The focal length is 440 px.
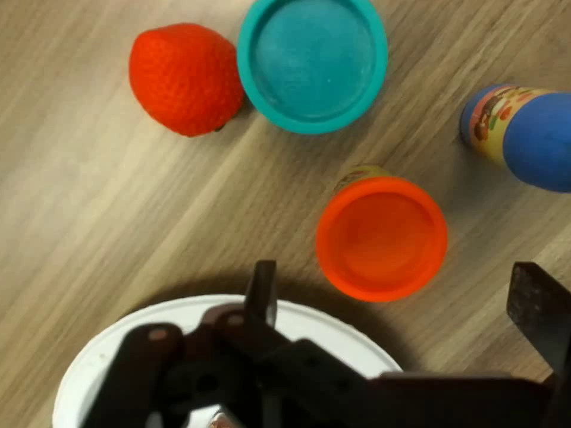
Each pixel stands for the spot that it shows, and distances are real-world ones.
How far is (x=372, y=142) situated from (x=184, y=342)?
0.444ft

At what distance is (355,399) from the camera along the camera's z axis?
78 mm

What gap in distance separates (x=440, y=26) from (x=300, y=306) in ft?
0.475

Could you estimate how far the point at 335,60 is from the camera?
0.487ft

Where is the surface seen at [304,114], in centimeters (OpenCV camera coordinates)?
(0.7, -3.5, 15.5)

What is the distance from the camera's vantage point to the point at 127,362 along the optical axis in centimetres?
9.8

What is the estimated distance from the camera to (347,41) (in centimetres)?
14.6

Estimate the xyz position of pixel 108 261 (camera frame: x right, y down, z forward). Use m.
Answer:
(-0.094, 0.025, 0.240)

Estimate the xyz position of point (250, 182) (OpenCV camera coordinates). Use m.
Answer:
(-0.017, -0.016, 0.219)

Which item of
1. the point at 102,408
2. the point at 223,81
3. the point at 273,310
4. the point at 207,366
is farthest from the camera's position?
the point at 223,81

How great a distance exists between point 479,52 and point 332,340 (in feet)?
0.504

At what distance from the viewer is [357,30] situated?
5.68 inches

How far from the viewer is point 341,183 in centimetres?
19.5

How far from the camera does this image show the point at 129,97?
0.210 metres

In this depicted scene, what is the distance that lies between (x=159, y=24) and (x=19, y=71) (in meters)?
0.070

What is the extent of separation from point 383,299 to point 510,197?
92 mm

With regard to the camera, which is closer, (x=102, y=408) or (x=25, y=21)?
(x=102, y=408)

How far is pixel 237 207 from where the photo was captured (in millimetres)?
224

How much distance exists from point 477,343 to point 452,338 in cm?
1.5

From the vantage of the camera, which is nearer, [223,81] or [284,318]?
[223,81]

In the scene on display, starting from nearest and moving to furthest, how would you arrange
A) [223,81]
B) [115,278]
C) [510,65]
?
[223,81]
[510,65]
[115,278]

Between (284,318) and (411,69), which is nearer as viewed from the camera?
(411,69)

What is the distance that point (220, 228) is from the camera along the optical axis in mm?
229
